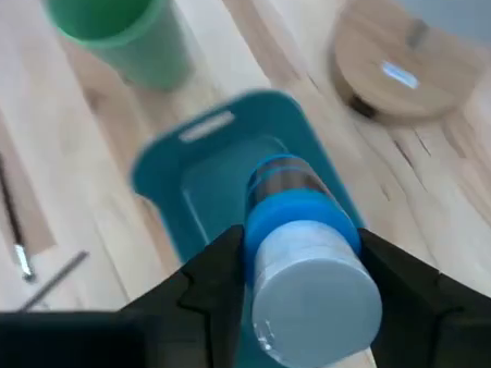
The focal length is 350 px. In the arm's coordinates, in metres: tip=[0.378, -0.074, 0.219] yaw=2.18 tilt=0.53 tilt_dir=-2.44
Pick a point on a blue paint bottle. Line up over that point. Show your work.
Blue paint bottle: at (297, 260)
Where the gripper would land: (301, 240)
Error right in the picture: about -0.002 m
Error up in the picture: about -0.003 m
Picture right, in the arm's axes = (cos(yaw), sin(yaw)) = (cos(2.18), sin(2.18)) = (-0.572, 0.820)
Picture up, in the arm's axes = (-sin(yaw), cos(yaw)) = (-0.820, -0.572)
Move = error right * picture right + error up * picture up = -0.002 * (-0.572, 0.820) + (-0.003) * (-0.820, -0.572) = (0.004, 0.000) m
Target = tip + move = (0.378, -0.074) + (0.004, 0.000) = (0.382, -0.074) m
Length of the move = sqrt(0.004^2 + 0.000^2) = 0.004 m
Already lined up (within 0.02 m)? 0.004 < 0.02, so yes
